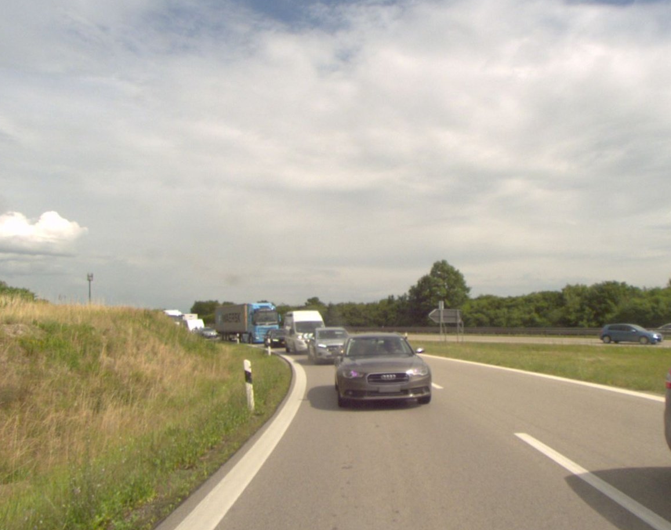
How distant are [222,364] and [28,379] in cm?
1384

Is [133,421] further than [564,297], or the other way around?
[564,297]

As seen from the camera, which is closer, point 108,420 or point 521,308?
point 108,420

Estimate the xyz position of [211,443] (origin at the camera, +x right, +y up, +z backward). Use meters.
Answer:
(-1.77, -2.61, -7.55)

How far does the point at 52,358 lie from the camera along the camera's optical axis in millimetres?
12537

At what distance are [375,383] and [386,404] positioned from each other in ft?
1.43

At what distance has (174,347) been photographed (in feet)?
77.3

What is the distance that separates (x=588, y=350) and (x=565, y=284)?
4454 cm

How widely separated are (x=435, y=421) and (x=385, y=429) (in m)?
1.06

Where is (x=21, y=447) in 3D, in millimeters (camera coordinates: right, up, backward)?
(-4818, -2847, -8226)

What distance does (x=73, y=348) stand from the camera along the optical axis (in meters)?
14.1

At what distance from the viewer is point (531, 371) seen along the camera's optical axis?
1653 centimetres

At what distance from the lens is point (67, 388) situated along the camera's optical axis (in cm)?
1149

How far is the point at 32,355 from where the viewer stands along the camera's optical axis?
473 inches

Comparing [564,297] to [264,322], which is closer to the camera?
[264,322]

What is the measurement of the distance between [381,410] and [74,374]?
7.25 m

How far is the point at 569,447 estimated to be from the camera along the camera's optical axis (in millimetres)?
6614

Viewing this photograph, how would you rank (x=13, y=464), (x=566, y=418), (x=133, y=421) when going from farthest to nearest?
(x=133, y=421) → (x=566, y=418) → (x=13, y=464)

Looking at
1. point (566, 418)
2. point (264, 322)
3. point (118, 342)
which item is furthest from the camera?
point (264, 322)

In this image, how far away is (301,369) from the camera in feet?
70.7

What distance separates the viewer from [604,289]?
217ft

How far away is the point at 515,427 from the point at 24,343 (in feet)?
35.7

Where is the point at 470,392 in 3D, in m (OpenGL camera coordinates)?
(3.36, -3.15, -12.50)
